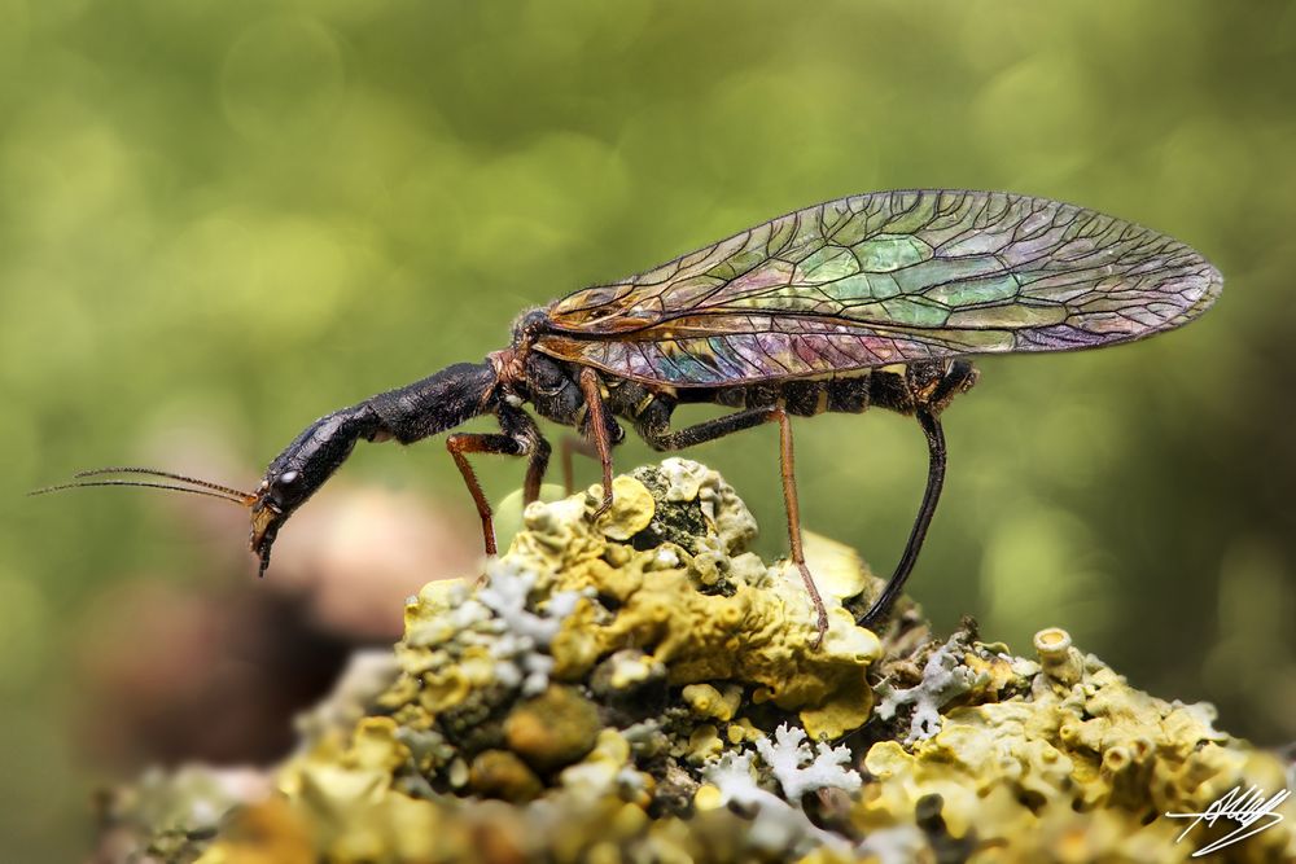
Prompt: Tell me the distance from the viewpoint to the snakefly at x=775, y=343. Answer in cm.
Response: Around 2.7 centimeters.

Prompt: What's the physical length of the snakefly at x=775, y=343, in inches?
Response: Around 0.7 inches.

